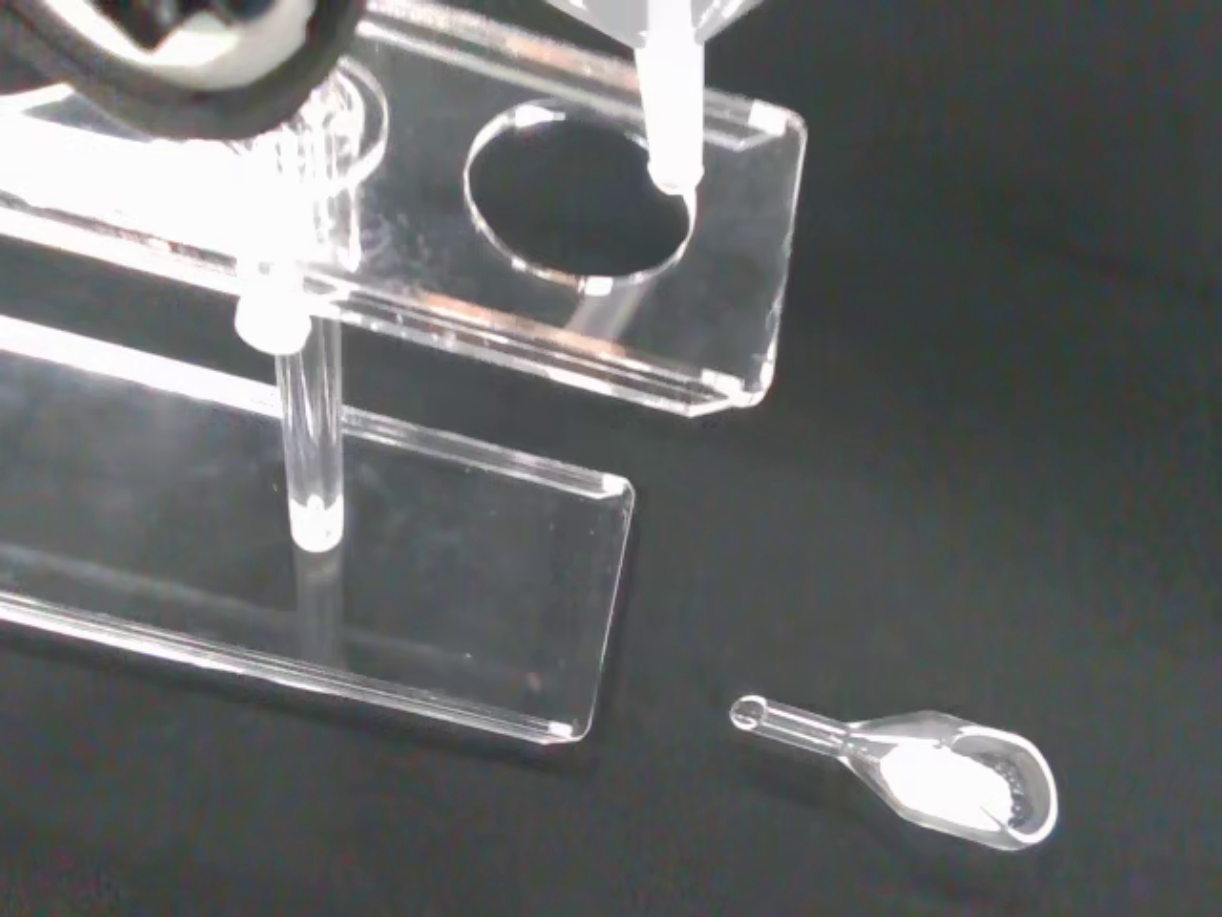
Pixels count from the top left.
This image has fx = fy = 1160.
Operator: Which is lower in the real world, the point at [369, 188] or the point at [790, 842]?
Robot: the point at [790, 842]
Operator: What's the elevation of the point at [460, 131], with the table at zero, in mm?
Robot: 187 millimeters
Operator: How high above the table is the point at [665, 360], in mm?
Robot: 186 millimeters
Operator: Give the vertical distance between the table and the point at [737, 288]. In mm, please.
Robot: 187 millimeters
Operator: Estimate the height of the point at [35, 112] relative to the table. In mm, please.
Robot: 187 millimeters
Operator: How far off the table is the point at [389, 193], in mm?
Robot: 186 millimeters
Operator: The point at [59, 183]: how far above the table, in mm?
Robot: 186 millimeters
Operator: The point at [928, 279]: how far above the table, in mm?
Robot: 0 millimeters
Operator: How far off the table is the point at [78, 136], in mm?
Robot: 186 millimeters
